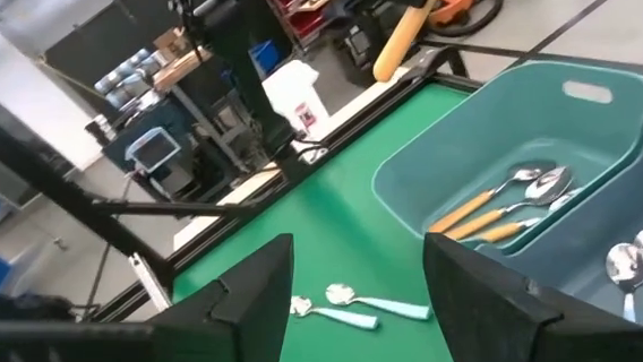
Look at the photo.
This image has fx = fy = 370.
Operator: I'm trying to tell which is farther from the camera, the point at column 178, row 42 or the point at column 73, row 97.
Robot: The point at column 73, row 97.
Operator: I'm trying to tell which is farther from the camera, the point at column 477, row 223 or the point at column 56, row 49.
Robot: The point at column 56, row 49.
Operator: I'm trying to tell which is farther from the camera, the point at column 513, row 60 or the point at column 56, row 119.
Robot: The point at column 56, row 119.
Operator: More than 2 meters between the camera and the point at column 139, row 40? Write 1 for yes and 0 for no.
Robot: 1
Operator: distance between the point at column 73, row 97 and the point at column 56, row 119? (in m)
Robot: 0.3 meters.
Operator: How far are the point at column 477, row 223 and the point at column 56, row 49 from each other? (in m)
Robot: 4.9 meters.
